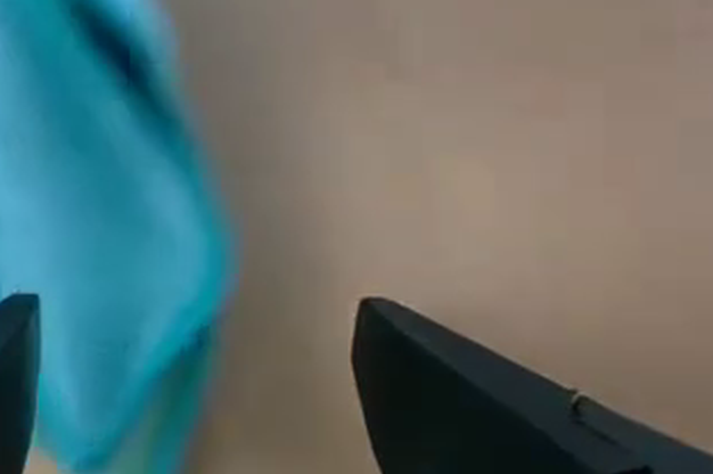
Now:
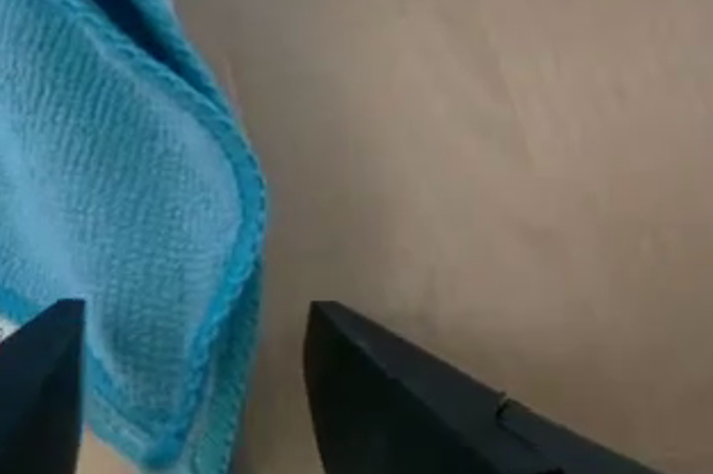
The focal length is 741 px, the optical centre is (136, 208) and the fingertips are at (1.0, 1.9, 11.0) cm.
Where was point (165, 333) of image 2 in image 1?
[123, 372]
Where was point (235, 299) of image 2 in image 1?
[193, 342]
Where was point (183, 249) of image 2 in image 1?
[148, 294]
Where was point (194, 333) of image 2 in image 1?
[150, 374]
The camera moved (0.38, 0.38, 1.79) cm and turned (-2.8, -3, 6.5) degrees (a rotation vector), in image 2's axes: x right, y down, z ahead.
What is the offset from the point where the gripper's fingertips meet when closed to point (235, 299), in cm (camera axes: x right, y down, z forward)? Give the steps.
In image 1: (193, 342)
Lens distortion: small
Without the rotation = (193, 342) rotated by (2.8, 3, -6.5) degrees = (244, 296)
Shift in x = 244 − 235 = 9 px, too small to triangulate
Estimated depth ≈ 11.5 cm
Right of the camera = (x − centre x) × depth / focal length = (235 − 136) × 11.5 / 741 = 1.5 cm
Down from the camera = (y − centre y) × depth / focal length = (299 − 208) × 11.5 / 741 = 1.4 cm
From the fingertips = (right, down, depth) − fingertips = (1.5, 1.4, 11.5) − (1.0, 1.9, 11.0) = (0.5, -0.5, 0.5) cm
Between the fingers? maybe
